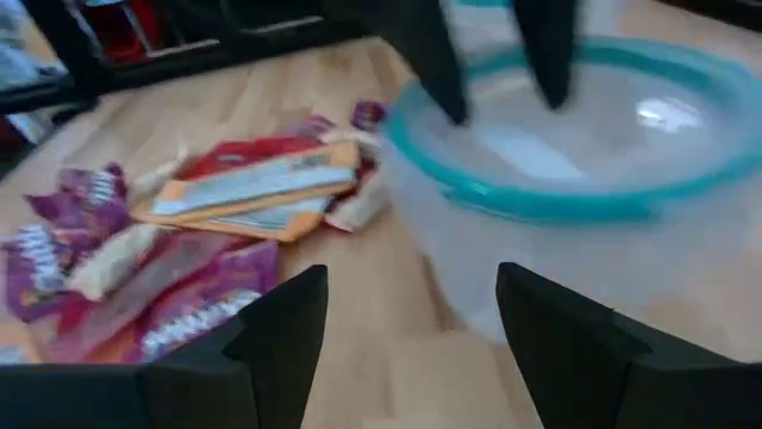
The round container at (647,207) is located 6.5 cm from the end effector's fingertips.
